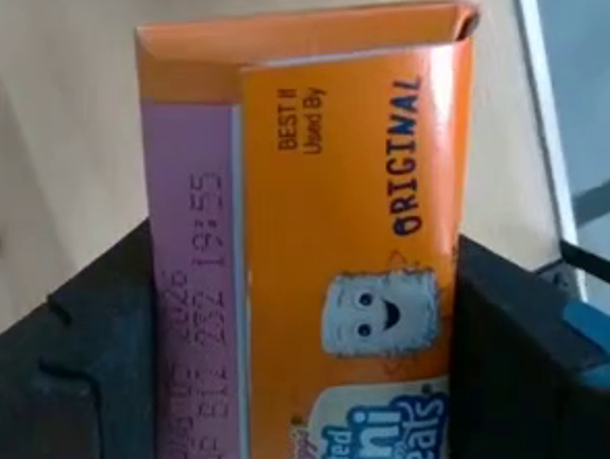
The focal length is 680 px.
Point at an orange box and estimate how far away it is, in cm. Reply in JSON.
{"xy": [306, 106], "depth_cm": 7.1}
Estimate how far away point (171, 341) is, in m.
0.080
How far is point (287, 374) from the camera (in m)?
0.078
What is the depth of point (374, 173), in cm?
7.3
